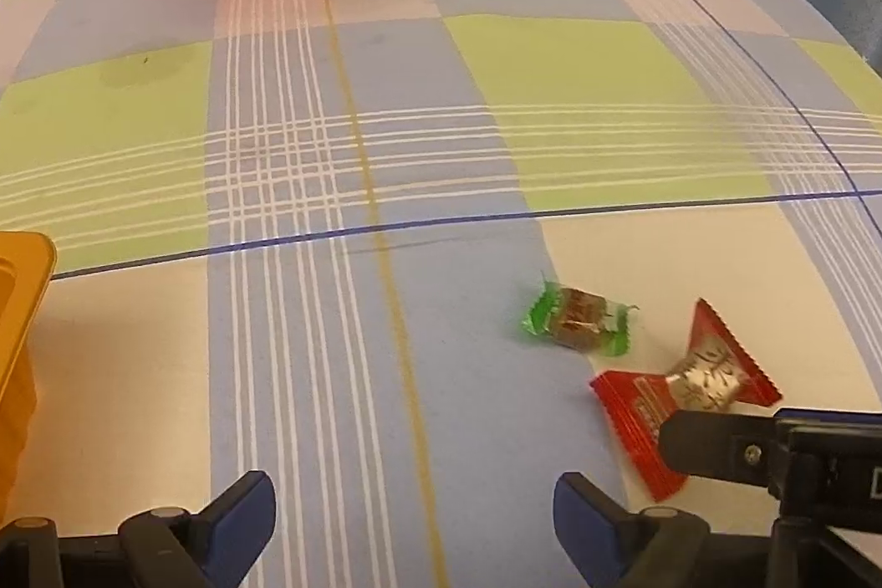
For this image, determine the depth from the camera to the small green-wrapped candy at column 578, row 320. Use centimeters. 23 cm
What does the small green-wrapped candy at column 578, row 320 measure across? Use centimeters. 2 cm
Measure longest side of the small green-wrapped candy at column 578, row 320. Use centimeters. 4 cm
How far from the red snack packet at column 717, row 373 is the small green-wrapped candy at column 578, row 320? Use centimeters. 6 cm
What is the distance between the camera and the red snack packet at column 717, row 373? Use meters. 0.21 m
